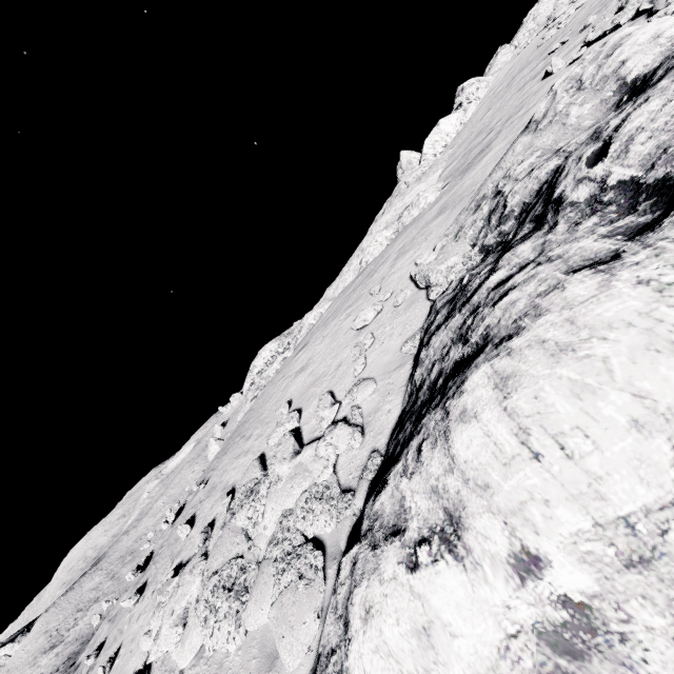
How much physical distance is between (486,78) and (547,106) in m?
24.7

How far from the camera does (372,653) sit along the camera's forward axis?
3.49 metres

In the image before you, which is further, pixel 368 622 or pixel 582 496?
pixel 368 622

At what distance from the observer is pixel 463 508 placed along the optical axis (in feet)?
11.2

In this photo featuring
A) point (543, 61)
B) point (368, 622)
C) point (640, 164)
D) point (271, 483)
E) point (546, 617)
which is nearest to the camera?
point (546, 617)

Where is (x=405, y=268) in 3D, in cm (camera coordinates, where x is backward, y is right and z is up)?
(-1197, 245, 245)

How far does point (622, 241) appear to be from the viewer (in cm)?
355

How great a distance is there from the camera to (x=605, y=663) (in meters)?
2.74

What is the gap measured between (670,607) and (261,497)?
714 cm

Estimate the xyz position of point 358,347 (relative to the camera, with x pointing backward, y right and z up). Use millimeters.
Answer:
(-10070, 645, -299)

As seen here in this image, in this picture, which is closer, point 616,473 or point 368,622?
point 616,473

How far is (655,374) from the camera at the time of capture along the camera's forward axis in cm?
265

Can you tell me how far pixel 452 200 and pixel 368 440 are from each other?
10.3 meters

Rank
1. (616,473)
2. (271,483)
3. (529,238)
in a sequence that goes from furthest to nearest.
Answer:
(271,483) → (529,238) → (616,473)

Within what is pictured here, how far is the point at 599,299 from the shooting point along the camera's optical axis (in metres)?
3.09

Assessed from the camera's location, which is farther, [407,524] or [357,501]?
[357,501]

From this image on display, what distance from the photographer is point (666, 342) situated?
2676mm

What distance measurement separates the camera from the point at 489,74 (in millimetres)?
33094

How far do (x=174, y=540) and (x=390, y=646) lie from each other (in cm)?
1149

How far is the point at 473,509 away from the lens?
10.8 feet

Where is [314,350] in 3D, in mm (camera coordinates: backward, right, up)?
(-14125, -949, -552)

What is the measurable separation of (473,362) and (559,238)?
214cm

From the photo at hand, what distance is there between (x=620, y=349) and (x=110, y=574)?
81245 mm
